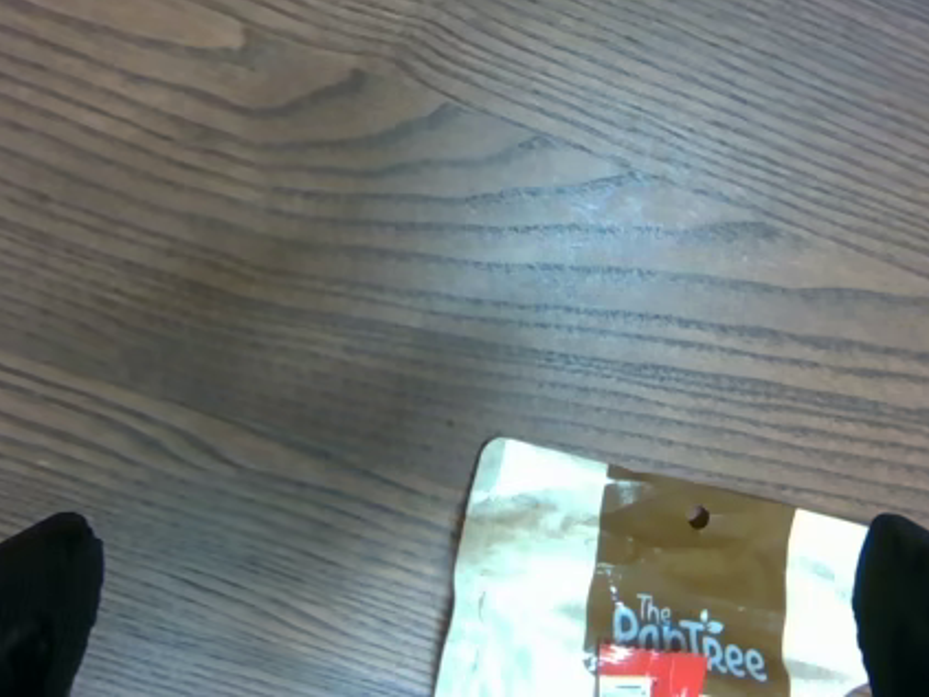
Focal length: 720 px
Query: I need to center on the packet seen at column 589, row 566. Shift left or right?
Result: right
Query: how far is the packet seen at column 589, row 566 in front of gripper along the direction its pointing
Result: 111 millimeters
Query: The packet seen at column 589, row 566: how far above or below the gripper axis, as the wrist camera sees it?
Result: down: 118 millimeters
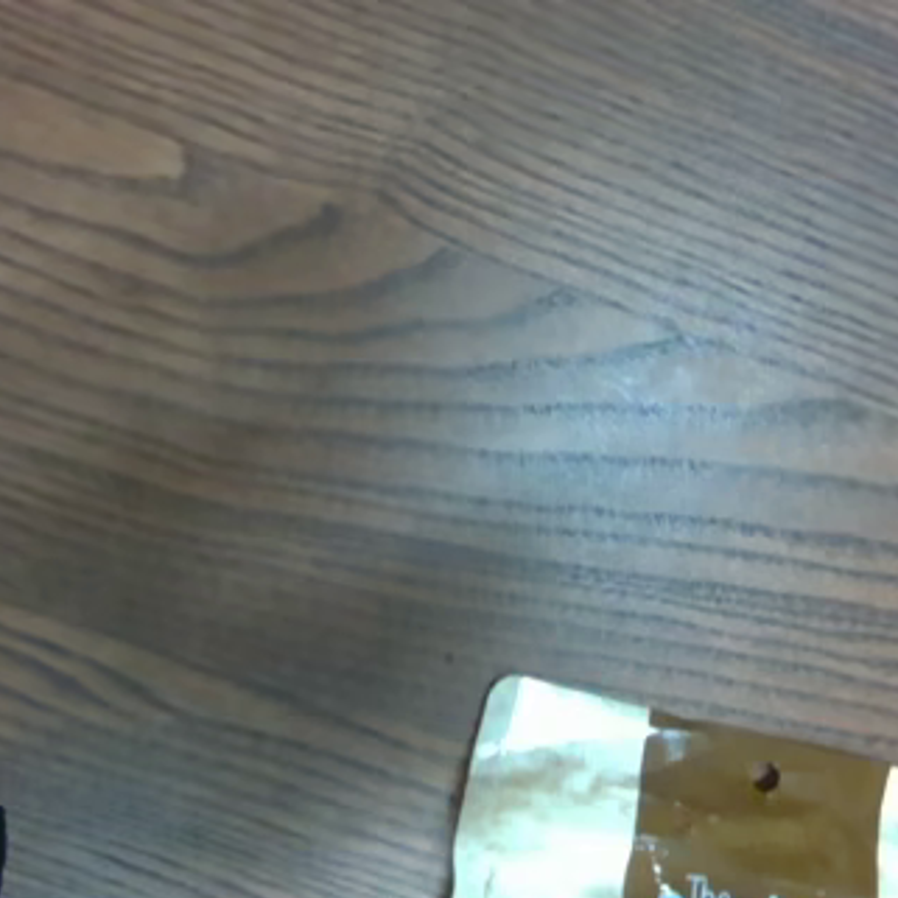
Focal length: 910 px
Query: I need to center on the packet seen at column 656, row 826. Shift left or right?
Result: right
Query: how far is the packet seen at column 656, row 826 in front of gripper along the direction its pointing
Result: 112 millimeters
